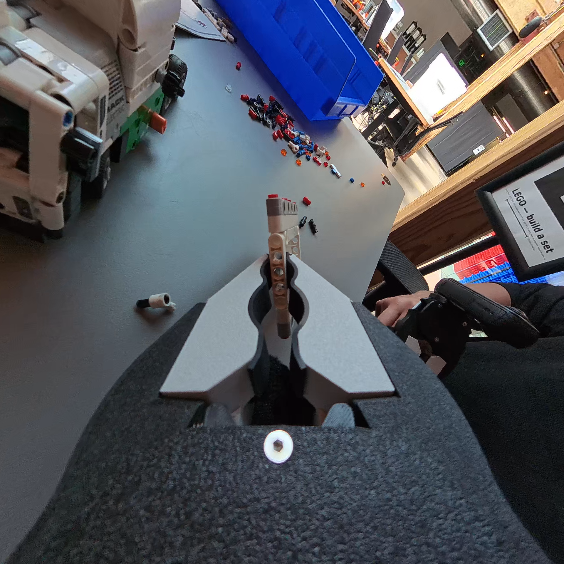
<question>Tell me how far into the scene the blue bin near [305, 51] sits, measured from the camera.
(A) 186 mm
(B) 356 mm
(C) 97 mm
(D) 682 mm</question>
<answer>B</answer>
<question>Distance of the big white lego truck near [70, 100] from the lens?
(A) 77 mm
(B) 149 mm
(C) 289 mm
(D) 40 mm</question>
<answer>A</answer>
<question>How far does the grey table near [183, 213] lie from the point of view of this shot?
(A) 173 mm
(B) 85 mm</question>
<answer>A</answer>
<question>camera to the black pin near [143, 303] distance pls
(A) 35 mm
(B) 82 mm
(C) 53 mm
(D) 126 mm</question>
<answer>D</answer>
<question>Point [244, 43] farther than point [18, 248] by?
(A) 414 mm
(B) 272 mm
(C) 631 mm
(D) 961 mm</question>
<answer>B</answer>
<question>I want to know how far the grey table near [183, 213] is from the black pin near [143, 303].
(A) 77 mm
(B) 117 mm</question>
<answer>A</answer>
